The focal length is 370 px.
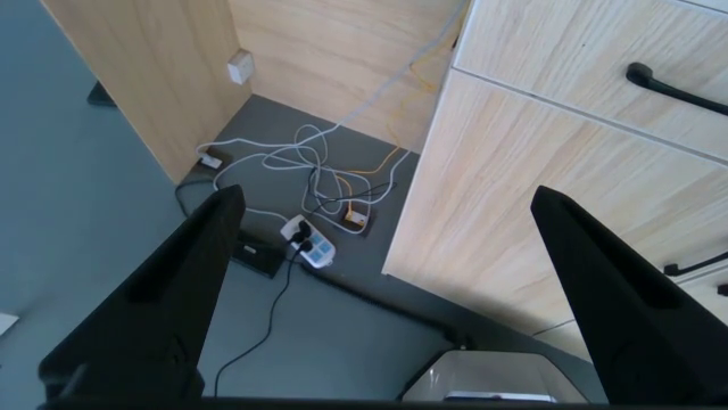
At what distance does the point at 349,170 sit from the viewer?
116.2 cm

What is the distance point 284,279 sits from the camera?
1007 millimetres

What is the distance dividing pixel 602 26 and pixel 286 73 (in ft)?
3.12

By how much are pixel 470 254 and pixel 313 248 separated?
0.45 metres

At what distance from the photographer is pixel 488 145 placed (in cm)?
49.5

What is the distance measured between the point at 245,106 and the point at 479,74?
98.5 cm

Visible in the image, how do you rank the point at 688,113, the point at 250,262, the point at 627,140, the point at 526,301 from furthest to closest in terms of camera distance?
the point at 250,262 → the point at 526,301 → the point at 627,140 → the point at 688,113

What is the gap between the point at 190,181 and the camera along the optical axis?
111.1 cm

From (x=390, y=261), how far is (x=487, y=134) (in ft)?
1.60

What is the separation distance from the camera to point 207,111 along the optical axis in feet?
3.58

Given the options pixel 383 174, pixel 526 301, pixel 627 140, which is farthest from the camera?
pixel 383 174

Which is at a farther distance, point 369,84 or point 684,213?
point 369,84

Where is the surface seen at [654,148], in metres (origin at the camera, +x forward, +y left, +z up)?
(0.409, -0.315, 0.066)

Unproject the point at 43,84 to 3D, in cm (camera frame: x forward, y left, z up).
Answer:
(123.4, 104.5, 40.8)

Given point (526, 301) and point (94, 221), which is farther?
point (94, 221)

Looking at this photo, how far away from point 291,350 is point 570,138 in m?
0.78

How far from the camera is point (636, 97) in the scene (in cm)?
37.1

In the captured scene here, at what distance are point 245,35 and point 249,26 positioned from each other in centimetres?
4.3

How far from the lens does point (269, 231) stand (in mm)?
1054

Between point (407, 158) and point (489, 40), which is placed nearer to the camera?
point (489, 40)

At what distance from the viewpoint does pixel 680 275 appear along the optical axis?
1.779ft

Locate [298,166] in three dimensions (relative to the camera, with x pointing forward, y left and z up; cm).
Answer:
(115.2, 19.9, 13.1)

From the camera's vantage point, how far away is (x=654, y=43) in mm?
328
